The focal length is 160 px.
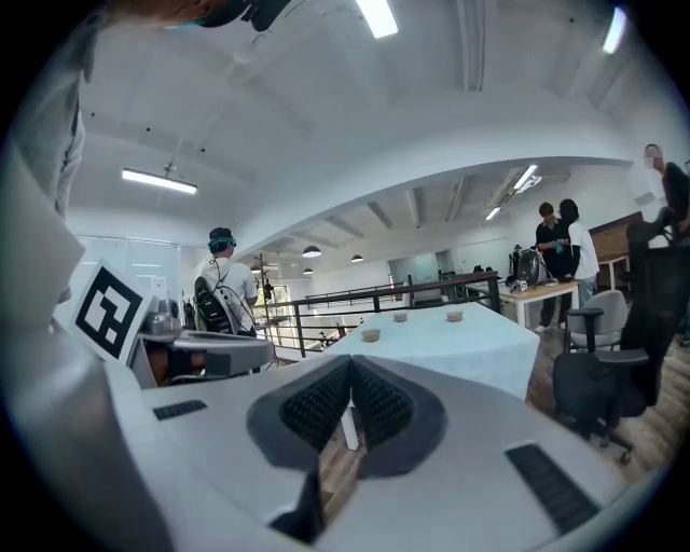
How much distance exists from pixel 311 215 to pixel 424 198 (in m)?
4.332

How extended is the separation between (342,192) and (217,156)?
2624 millimetres

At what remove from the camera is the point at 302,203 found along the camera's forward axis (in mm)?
2310

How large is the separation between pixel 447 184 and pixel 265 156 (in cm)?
474.0

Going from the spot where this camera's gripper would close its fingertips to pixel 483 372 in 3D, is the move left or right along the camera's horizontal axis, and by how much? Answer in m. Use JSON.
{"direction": "right", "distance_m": 0.537}

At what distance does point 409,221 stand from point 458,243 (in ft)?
7.251

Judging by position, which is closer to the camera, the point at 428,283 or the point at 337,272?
the point at 428,283

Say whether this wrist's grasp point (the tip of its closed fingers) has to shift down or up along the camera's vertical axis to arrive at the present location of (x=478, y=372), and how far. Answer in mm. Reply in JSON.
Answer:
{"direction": "down", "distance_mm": 340}

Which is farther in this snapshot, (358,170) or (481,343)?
(358,170)

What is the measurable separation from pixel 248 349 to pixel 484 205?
7.504m

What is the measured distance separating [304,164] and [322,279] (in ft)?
17.322

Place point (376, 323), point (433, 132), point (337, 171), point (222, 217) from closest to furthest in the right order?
point (376, 323) → point (433, 132) → point (337, 171) → point (222, 217)

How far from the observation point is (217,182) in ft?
8.674

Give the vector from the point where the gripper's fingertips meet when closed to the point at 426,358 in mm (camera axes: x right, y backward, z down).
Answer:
(312, -485, 289)

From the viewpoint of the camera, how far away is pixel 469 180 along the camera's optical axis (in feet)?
11.642

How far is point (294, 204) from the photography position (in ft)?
7.817

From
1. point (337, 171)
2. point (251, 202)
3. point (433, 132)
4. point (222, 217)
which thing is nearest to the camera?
point (433, 132)

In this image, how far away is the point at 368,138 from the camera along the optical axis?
1.878 m

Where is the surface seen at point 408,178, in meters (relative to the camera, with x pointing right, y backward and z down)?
(0.635, -1.634, -1.092)

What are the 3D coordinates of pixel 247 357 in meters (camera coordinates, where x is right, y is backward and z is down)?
(-0.097, -0.127, 0.077)

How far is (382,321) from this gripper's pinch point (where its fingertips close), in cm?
126.1

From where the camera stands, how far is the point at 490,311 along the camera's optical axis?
0.925m

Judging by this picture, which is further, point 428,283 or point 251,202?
point 251,202

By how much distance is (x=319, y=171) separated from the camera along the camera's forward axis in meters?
2.206

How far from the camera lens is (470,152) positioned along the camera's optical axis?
1.316m

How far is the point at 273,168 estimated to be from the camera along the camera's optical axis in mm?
2690

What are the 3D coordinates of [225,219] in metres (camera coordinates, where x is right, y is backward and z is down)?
(-3.229, -3.453, -1.427)
